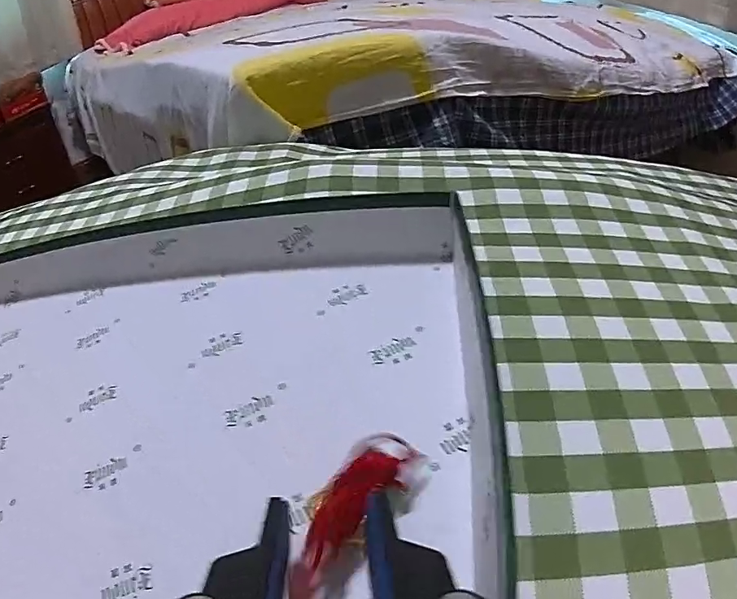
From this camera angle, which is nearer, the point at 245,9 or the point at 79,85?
the point at 79,85

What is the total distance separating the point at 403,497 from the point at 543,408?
2.40 inches

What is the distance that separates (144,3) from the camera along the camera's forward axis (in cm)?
191.9

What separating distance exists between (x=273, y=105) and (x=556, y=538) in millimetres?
442

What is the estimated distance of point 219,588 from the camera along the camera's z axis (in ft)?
0.25

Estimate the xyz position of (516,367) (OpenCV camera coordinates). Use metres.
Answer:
(0.056, 0.024, 0.183)

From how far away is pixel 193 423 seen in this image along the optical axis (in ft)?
0.56

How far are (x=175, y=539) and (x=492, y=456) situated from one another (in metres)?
0.10

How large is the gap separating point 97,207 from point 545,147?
0.60 metres

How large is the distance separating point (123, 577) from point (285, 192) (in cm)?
24.3

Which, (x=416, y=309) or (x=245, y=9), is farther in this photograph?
(x=245, y=9)

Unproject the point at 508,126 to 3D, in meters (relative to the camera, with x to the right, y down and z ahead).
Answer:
(0.189, -0.237, 0.628)

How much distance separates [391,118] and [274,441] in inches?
17.60

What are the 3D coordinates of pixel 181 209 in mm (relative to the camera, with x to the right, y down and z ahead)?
(-127, -66, 326)

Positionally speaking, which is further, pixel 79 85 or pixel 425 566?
pixel 79 85

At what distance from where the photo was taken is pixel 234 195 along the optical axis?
0.32 metres

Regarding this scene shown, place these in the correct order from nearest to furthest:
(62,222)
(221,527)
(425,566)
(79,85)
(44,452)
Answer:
(425,566), (221,527), (44,452), (62,222), (79,85)

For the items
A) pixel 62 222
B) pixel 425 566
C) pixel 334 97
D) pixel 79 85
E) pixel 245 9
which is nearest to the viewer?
pixel 425 566

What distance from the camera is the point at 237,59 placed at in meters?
0.48

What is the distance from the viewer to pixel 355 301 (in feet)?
0.72

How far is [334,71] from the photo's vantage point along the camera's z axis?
1.564ft

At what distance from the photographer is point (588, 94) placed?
2.256 feet

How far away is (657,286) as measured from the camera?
21.9cm
